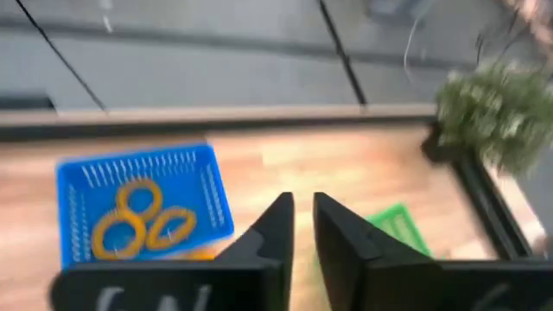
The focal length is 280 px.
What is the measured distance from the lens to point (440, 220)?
504 mm

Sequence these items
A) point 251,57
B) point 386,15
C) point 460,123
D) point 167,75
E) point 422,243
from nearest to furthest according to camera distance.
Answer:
point 422,243 < point 460,123 < point 167,75 < point 251,57 < point 386,15

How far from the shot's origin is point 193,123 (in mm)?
387

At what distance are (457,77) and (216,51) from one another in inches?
54.80

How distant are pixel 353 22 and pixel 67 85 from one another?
2037 millimetres

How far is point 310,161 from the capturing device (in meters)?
0.45

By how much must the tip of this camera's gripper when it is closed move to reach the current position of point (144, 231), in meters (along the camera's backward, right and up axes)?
(-0.200, -0.159, -0.062)

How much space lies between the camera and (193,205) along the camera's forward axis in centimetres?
35.3

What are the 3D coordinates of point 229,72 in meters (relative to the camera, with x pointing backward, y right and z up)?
(-1.566, -0.277, 0.476)

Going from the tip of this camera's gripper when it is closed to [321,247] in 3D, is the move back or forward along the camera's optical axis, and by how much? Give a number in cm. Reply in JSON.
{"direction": "back", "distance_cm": 1.8}

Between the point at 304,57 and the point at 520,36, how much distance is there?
116.7cm

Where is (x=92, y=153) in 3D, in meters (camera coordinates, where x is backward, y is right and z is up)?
(-0.335, -0.226, 0.006)

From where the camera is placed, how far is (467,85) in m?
0.44

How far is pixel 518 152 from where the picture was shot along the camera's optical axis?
0.42m

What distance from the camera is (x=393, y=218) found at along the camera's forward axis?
0.42m

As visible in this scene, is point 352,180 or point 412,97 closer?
point 352,180

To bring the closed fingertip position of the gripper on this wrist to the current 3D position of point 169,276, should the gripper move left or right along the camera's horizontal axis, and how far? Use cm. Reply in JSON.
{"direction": "left", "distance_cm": 2.3}

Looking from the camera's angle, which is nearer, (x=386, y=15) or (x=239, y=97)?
(x=239, y=97)

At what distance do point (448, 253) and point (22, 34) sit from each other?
5.727ft

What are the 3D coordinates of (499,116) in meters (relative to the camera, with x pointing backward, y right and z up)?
(-0.408, 0.326, 0.062)

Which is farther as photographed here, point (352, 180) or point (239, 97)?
point (239, 97)

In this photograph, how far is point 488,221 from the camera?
536mm

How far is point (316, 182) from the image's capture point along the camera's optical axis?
1.438ft

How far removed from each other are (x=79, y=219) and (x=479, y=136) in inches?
21.47

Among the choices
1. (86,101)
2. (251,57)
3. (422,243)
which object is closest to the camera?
(422,243)

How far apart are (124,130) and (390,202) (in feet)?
1.38

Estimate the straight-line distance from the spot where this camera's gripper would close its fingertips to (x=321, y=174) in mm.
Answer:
344
